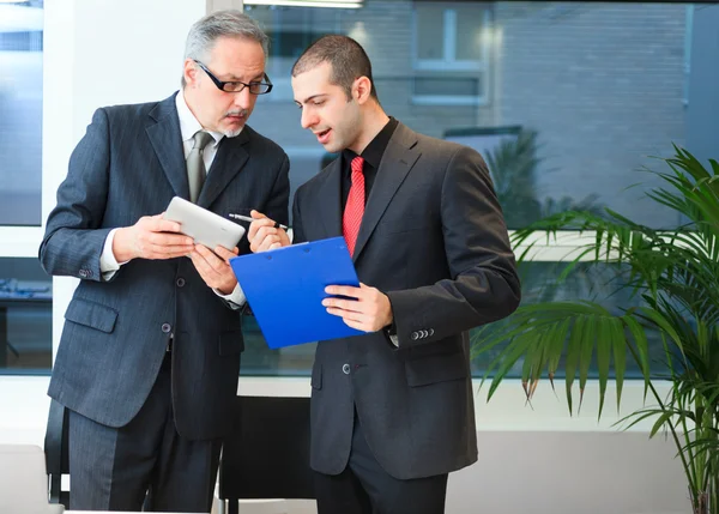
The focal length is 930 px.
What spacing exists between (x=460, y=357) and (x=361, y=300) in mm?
398

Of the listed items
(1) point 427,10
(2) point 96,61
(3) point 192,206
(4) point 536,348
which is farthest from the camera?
(1) point 427,10

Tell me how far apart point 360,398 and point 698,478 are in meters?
1.40

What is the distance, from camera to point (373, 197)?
93.0 inches

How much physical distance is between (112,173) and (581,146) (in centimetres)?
254

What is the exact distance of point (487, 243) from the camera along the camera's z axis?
2277 millimetres

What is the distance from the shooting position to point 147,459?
2.47 meters

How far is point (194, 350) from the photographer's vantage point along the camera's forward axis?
248 cm

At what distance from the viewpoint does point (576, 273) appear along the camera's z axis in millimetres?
4309

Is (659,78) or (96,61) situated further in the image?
(659,78)

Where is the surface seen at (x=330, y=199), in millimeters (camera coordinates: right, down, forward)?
(-77, -151, 2441)

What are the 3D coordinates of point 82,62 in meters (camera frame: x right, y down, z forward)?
(-1.05, -0.74, 3.52)

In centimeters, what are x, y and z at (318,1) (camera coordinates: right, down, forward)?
(-19, -116, 420)

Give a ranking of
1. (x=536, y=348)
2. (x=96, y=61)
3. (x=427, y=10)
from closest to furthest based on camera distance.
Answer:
(x=536, y=348) → (x=96, y=61) → (x=427, y=10)

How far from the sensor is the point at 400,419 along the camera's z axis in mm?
2297

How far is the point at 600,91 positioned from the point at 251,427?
2.46 m

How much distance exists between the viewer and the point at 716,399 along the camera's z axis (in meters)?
3.04

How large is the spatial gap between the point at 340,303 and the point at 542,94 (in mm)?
2535

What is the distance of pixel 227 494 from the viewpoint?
2.82 meters

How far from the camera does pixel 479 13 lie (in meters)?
4.22

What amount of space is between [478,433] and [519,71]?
1657mm

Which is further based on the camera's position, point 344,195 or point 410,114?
point 410,114

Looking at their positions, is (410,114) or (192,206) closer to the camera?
(192,206)
